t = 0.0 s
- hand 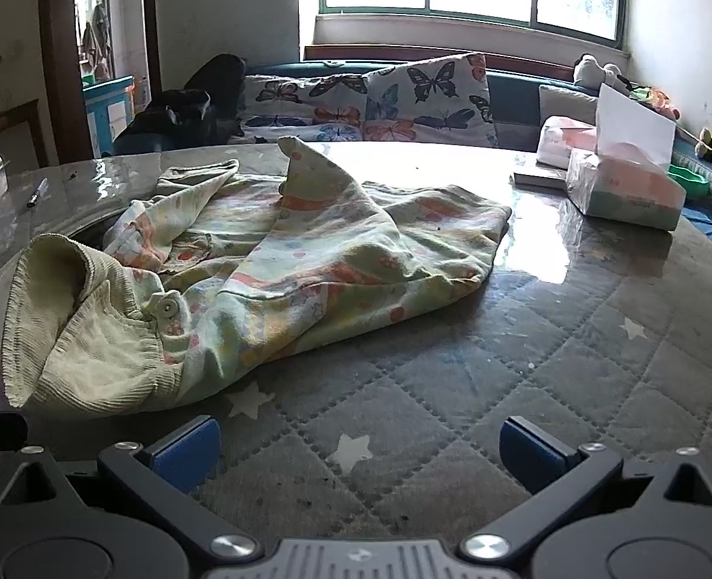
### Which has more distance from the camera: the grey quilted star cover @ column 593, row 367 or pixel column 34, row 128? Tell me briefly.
My answer is pixel column 34, row 128.

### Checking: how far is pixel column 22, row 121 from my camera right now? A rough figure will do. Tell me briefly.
The camera is 198 cm from pixel column 22, row 121.

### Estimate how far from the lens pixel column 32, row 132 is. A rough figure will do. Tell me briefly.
Somewhere near 204 cm.

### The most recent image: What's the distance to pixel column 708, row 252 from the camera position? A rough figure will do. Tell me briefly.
35 cm.

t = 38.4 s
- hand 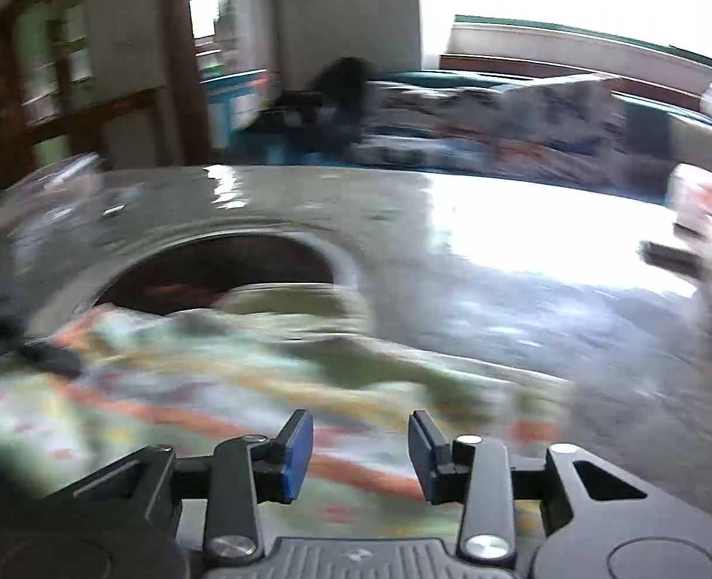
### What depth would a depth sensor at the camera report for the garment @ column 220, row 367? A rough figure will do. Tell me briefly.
Its depth is about 22 cm.

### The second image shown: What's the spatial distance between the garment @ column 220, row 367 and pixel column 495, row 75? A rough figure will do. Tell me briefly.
Roughly 203 cm.

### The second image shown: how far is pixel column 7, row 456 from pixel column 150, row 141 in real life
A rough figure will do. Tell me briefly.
Around 293 cm.

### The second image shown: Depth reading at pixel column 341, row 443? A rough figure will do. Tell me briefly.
I'd estimate 18 cm.

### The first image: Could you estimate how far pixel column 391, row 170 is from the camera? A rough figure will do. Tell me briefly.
Somewhere near 50 cm.

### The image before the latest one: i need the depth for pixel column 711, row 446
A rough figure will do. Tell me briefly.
16 cm.

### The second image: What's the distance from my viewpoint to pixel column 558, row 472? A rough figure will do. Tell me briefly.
I'd estimate 7 cm.

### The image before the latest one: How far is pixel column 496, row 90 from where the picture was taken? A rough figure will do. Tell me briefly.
179 cm, roughly.

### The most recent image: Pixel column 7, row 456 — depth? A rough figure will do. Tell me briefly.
16 cm, roughly.

